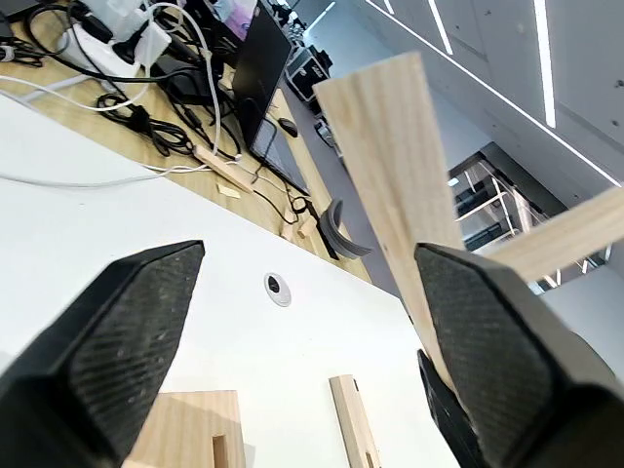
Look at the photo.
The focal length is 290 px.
Tell me the distance from the viewpoint to pixel (74, 167).
=> approximately 0.293 m
Looking from the camera, how much further away is pixel (254, 154) than pixel (163, 152)?
=> approximately 0.289 m
So how far away from us is pixel (61, 207) in this picture?
=> approximately 0.261 m
Let me know the depth of pixel (236, 292).
=> approximately 0.381 m
Tell me how far into the scene pixel (105, 279) sits, measured from the camera.
=> approximately 0.064 m
I want to know how far pixel (257, 426) is from the camera.
=> approximately 0.296 m
How much distance lies between pixel (61, 207) and pixel (163, 152), point to point?
=> approximately 0.196 m
